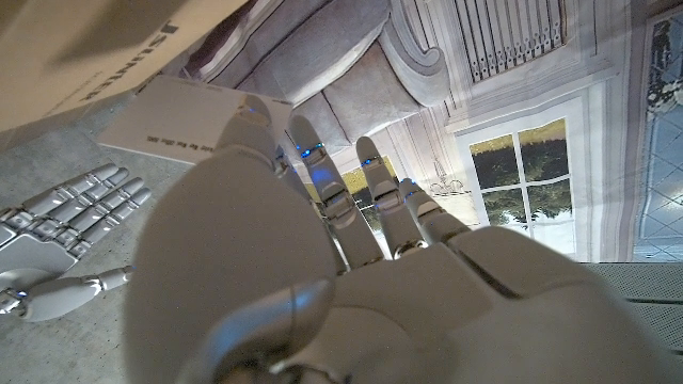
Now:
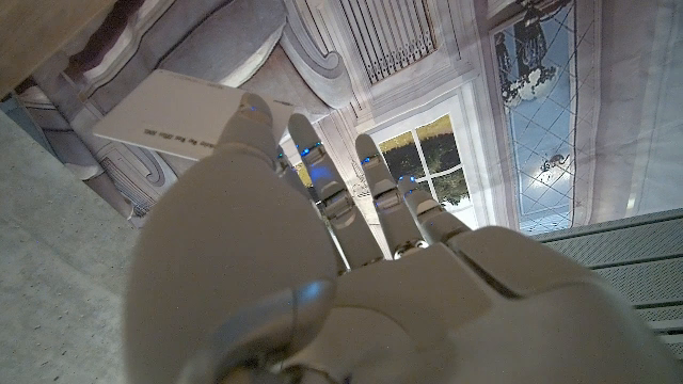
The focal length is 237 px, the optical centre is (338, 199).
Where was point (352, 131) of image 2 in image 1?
[441, 131]
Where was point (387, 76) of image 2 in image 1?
[495, 74]
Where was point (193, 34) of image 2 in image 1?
[295, 33]
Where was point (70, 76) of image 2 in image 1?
[189, 71]
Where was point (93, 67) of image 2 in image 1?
[206, 63]
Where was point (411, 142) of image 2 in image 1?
[509, 146]
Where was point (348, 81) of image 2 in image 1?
[446, 79]
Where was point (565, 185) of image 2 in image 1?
out of view
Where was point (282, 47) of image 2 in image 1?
[380, 43]
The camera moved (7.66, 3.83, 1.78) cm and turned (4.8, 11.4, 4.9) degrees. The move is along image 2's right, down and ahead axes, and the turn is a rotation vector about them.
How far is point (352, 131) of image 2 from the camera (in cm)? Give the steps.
Match in image 1: (441, 131)
Lens distortion: small
With the camera's turn undone = (441, 131) rotated by (-4.8, -11.4, -4.9) degrees = (383, 150)
Shift in x = 383 - 352 = 31 px
Pixels from centre = 383 - 338 = 45 px
Depth = (focal length × move right - pixels from centre × move ahead) / shift = (237 × 7.66 - 45 × 1.78) / 31 = (1815.42 - 80.1) / 31 = 1735.32 / 31 = 56.0 cm
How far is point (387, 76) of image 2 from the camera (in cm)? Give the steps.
Match in image 1: (495, 74)
Lens distortion: small, but non-square pixels can throw off triangulation
Depth ≈ 48.1 cm
